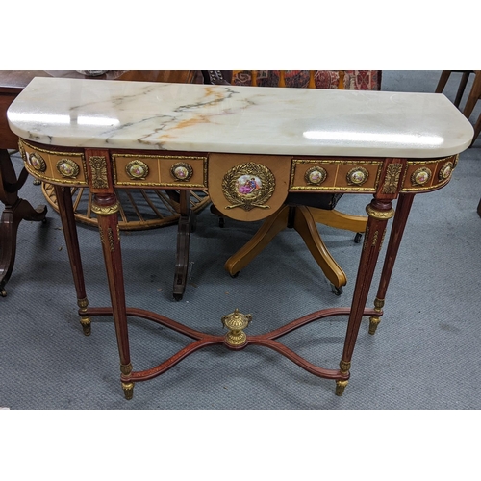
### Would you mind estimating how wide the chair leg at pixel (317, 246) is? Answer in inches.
It measures about 2.0 inches.

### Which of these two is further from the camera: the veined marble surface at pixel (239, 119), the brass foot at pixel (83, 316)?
the brass foot

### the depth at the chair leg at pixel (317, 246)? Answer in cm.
Maybe 254.4 centimetres.

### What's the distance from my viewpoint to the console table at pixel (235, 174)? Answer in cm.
It's roughly 176.7 centimetres from the lens.

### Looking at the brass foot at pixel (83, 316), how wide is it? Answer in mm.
Best guess: 29 millimetres.

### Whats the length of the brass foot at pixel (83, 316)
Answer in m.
Best guess, 0.108 metres.

